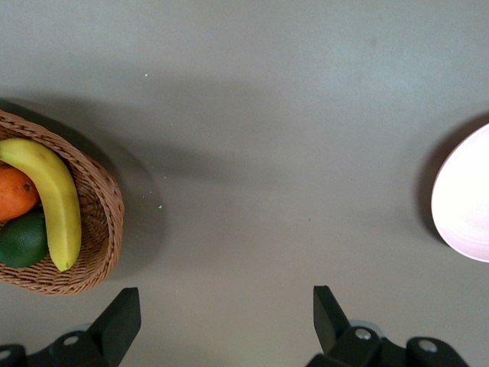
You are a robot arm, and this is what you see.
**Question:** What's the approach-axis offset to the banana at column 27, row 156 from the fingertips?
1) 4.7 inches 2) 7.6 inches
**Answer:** 2) 7.6 inches

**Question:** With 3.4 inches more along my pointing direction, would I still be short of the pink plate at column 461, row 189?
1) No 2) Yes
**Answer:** 2) Yes

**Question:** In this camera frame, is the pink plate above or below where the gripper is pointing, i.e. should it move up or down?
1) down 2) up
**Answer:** 2) up

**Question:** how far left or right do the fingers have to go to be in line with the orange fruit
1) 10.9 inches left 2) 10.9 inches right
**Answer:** 1) 10.9 inches left

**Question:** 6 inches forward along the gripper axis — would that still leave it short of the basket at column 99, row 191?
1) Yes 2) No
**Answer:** 1) Yes

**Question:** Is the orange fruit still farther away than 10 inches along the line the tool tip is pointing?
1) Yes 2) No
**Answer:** 2) No

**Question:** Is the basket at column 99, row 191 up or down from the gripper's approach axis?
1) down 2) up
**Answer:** 2) up

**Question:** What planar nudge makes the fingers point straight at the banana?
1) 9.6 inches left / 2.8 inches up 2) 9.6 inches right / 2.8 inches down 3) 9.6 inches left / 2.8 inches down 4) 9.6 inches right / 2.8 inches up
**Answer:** 1) 9.6 inches left / 2.8 inches up

